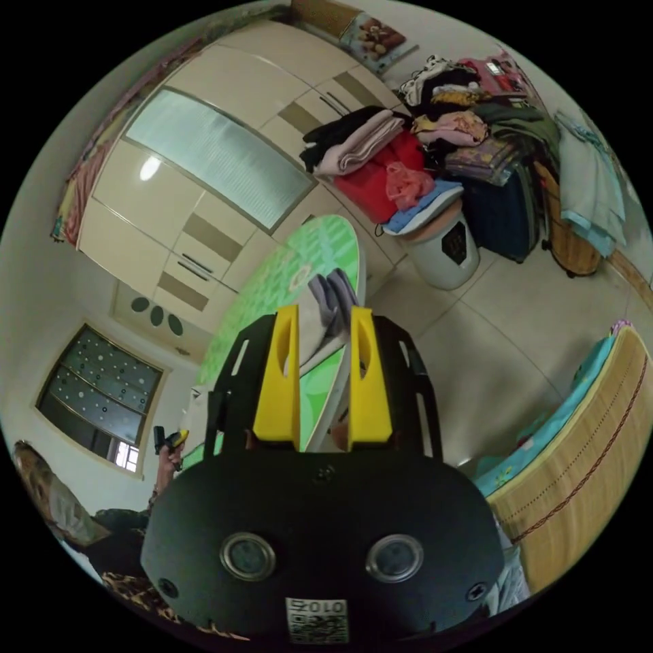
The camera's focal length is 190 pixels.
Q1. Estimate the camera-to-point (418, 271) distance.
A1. 969 mm

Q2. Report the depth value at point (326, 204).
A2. 914 mm

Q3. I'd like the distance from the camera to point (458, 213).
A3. 590 mm

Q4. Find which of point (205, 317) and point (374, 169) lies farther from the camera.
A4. point (205, 317)

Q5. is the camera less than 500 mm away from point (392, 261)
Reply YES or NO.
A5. NO

